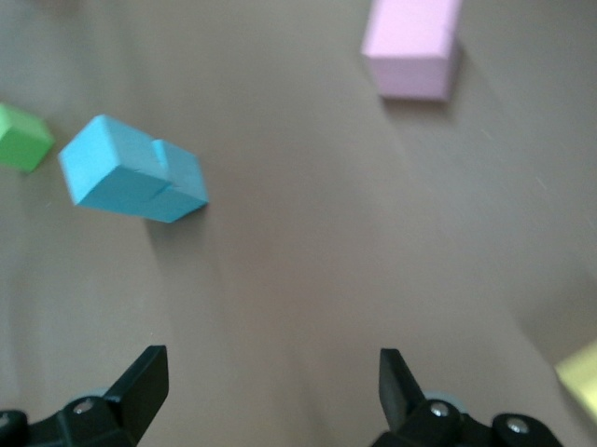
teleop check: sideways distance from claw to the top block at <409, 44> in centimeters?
9.4 right
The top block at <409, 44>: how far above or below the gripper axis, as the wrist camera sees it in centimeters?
18.3 up
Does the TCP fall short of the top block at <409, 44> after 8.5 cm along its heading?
yes
